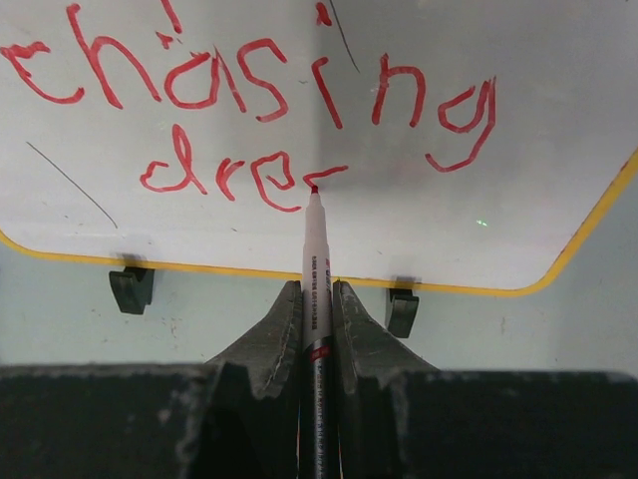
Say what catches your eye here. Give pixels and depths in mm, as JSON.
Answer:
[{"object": "red marker", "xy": [315, 248], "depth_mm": 154}, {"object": "whiteboard", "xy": [514, 120], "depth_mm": 159}]

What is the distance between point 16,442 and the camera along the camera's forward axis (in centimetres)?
3.1

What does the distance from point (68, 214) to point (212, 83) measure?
114 mm

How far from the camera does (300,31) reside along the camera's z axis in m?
0.139

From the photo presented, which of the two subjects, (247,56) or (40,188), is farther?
(40,188)

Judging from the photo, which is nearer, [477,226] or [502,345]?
[477,226]

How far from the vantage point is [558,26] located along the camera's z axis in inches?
5.23

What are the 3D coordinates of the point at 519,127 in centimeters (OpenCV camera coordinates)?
(7.6, -4.2, 16.1)

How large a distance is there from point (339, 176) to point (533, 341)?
0.532ft

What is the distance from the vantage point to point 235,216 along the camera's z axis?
0.208 m

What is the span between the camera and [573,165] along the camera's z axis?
0.171 m

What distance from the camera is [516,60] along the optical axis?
142 millimetres

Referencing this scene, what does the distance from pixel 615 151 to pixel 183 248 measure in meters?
0.203

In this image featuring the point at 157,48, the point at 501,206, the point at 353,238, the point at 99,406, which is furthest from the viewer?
the point at 353,238

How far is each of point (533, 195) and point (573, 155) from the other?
23mm

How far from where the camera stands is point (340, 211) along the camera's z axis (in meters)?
0.201

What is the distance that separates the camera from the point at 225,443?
0.045m

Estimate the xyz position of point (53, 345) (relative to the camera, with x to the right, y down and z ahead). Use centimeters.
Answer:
(-16.2, 6.5, 26.1)
